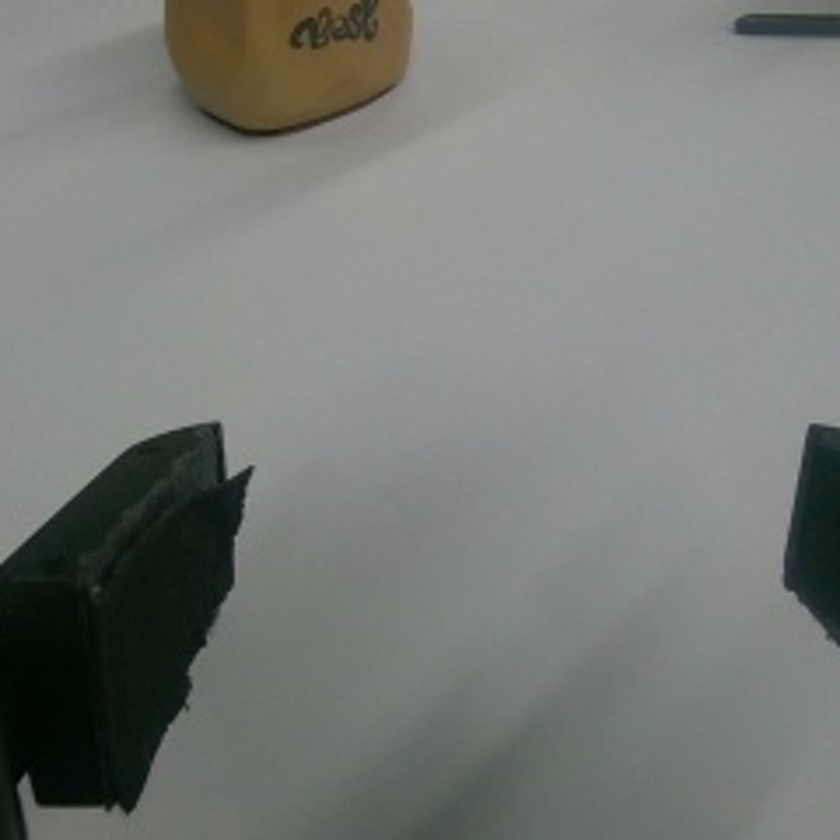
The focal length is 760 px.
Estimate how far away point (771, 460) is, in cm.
18.4
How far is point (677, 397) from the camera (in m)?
0.195
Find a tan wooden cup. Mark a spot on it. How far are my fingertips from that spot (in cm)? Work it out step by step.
Where the fingertips would meet: at (509, 470), depth ~ 11.4 cm
Tan wooden cup: at (288, 61), depth ~ 23.7 cm
Ahead = object depth - fingertip depth = 23.7 - 11.4 = 12.3 cm
Right of the fingertips ~ -5.9 cm
Down from the fingertips ~ -12.0 cm
Total distance = sqrt(ahead**2 + right**2 + down**2) = sqrt(12.3**2 + (-5.9)**2 + (-12.0)**2) = 18.2 cm
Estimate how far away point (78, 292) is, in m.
0.212
